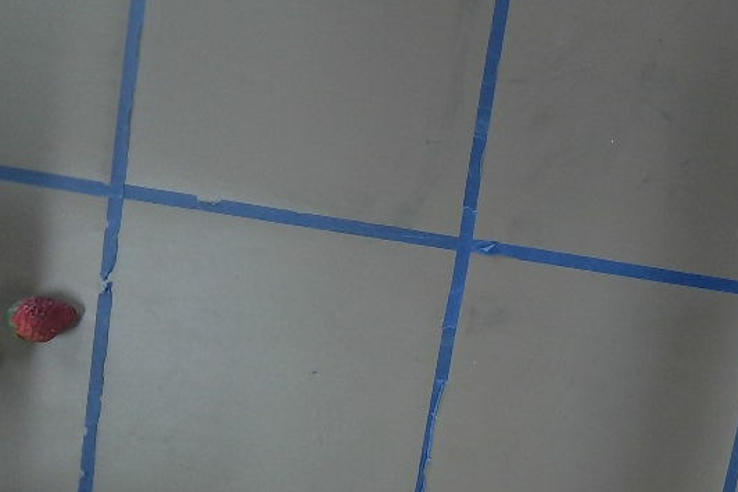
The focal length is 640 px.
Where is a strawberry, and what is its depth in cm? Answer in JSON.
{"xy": [38, 319], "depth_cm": 42.3}
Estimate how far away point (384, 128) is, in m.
0.447
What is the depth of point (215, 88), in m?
0.437
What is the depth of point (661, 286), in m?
0.474
